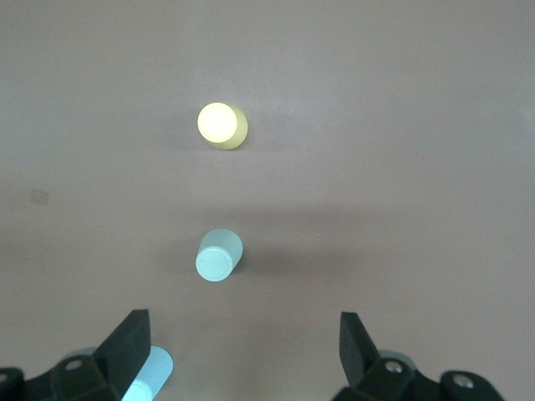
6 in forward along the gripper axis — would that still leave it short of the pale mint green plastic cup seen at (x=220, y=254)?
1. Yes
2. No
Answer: 1
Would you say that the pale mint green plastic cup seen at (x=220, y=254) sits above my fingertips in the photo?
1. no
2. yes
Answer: 2
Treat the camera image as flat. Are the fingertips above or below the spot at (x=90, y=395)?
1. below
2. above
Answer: 2
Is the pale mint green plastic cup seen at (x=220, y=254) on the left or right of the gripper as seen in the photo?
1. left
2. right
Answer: 1
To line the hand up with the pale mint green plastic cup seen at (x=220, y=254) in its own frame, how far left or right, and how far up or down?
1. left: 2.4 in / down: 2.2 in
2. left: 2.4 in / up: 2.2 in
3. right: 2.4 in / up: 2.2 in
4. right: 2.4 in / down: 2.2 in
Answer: 1
